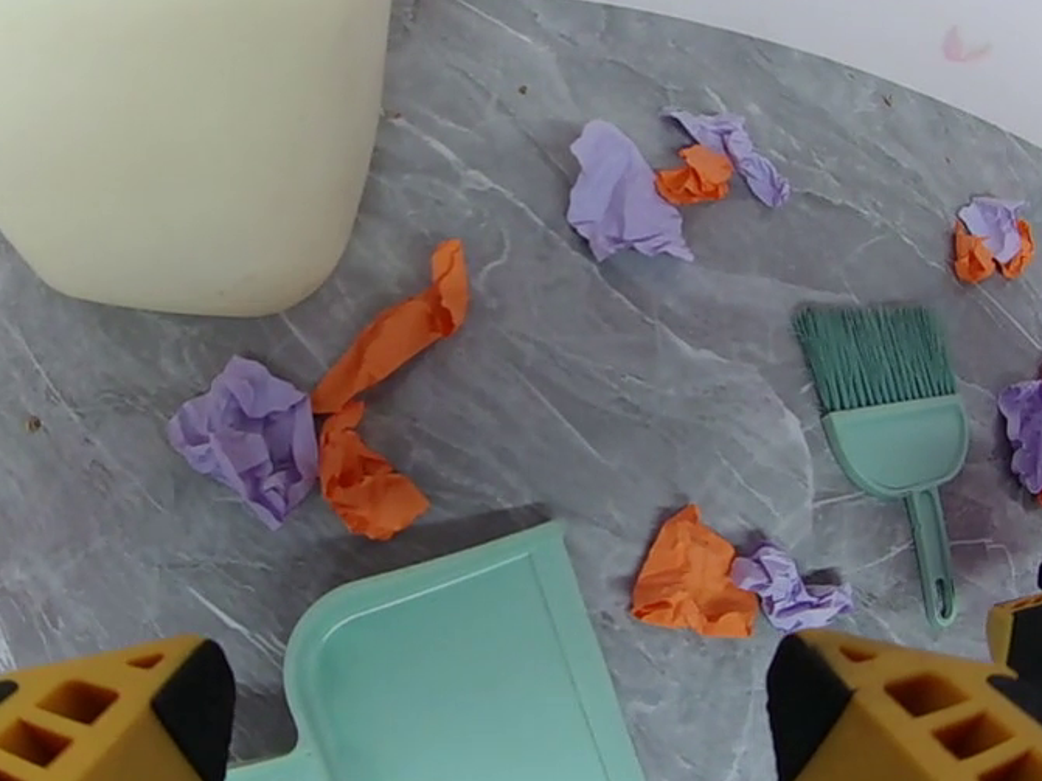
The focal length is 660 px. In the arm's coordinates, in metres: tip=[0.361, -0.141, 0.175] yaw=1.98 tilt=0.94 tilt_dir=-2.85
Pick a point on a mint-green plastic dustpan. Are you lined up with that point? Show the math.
Mint-green plastic dustpan: pixel (451, 688)
Where the gripper would land if lowered vertically: (441, 658)
Error right in the picture ~ 0.004 m
Error up in the picture ~ -0.014 m
Picture right, in the arm's axes = (cos(yaw), sin(yaw)) = (cos(1.98), sin(1.98)) = (-0.398, 0.917)
Picture up, in the arm's axes = (-sin(yaw), cos(yaw)) = (-0.917, -0.398)
Move = error right * picture right + error up * picture up = 0.004 * (-0.398, 0.917) + (-0.014) * (-0.917, -0.398) = (0.011, 0.009) m
New position = tip + move = (0.361, -0.141) + (0.011, 0.009) = (0.372, -0.132) m
Distance to move = sqrt(0.011**2 + 0.009**2) = 0.014 m
Lined up (within 0.02 m)? 0.014 < 0.02, so yes
